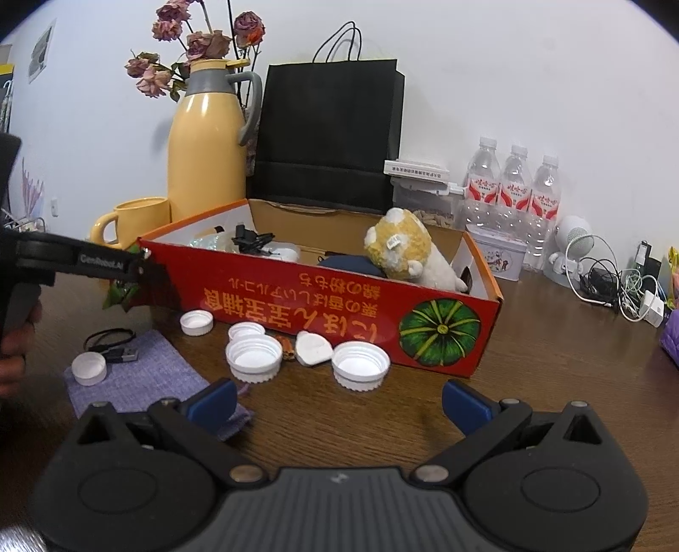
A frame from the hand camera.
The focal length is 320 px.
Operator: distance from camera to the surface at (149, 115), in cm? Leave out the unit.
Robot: 67.9
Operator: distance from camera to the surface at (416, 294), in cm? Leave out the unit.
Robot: 21.3
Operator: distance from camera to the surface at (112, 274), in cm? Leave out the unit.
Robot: 15.3
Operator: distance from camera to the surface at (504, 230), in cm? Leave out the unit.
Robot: 50.8
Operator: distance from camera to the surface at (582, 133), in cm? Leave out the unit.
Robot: 40.9
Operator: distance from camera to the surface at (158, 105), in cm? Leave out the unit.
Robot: 65.7
